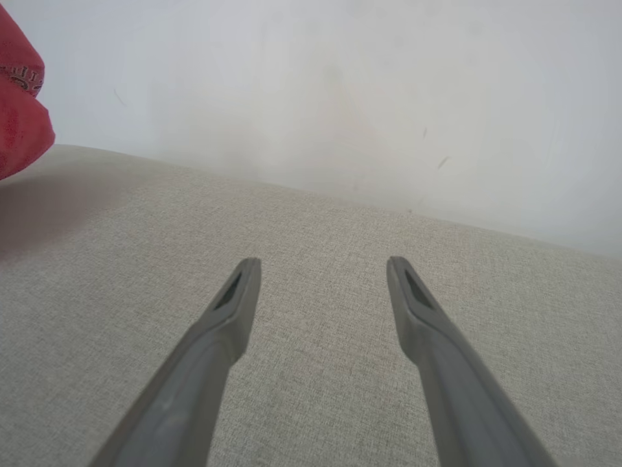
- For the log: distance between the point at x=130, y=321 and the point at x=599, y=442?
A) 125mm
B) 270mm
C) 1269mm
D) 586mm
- B
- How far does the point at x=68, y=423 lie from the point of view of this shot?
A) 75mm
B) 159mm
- B
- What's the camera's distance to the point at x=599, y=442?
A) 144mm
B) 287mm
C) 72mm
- A
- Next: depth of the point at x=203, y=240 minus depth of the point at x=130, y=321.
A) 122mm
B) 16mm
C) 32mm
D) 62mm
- D
